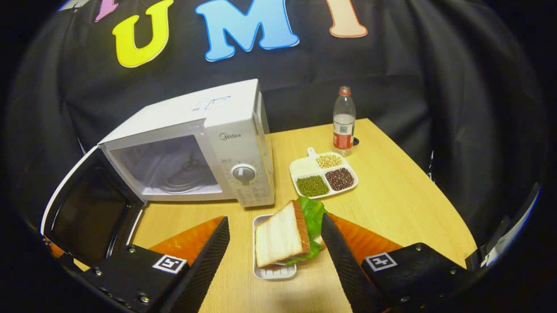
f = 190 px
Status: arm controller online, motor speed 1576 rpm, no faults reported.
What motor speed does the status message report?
The reported motor speed is 1576 rpm.
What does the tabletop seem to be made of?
Light-coloured wood.
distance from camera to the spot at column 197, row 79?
About 53.7 cm
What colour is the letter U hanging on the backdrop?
The letter U is yellow.
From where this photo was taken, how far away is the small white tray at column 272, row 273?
About 25.3 cm
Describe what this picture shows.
A gripper reaches towards a sandwich on a table that also holds an open microwave, a bottle and a divided dish, with colourful letters on a dark backdrop behind.
